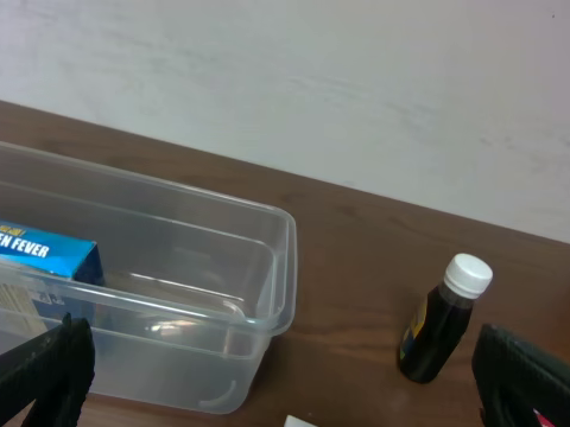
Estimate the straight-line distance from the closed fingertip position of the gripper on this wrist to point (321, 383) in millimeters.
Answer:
228

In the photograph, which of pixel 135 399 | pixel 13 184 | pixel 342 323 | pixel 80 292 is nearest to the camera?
pixel 80 292

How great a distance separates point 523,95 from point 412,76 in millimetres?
162

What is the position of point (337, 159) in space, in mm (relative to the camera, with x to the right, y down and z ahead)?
(83, -85, 603)

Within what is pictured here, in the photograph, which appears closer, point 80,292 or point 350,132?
point 80,292

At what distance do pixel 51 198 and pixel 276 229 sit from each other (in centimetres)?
18.3

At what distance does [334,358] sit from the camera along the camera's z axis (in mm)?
324

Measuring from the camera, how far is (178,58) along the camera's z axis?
538 millimetres

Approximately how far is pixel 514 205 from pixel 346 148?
297mm

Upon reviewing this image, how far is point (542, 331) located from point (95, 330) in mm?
454

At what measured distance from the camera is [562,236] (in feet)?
2.14

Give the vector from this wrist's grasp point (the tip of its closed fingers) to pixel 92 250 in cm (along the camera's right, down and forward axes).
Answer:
(-10.4, -1.4, 11.2)

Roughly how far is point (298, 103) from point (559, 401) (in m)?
0.53

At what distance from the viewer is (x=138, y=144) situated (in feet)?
1.88

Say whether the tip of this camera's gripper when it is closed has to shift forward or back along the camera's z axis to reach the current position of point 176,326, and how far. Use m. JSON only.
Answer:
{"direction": "forward", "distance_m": 0.105}

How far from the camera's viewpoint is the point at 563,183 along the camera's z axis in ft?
1.99

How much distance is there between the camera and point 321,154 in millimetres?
599

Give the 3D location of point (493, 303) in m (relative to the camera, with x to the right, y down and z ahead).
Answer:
(0.245, 0.105, 0.453)

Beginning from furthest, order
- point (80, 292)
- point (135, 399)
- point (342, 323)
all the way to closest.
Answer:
point (342, 323)
point (135, 399)
point (80, 292)

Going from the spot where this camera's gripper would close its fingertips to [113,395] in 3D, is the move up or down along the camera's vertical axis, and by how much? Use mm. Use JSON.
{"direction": "down", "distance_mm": 84}

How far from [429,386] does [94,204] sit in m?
0.31

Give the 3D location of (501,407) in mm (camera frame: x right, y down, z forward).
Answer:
(47, 42, 83)

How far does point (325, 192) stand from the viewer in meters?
0.59

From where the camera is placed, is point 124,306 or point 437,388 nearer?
point 124,306

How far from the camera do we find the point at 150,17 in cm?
51.3

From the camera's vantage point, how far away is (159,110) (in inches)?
22.66

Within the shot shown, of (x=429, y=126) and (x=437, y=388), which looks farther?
(x=429, y=126)
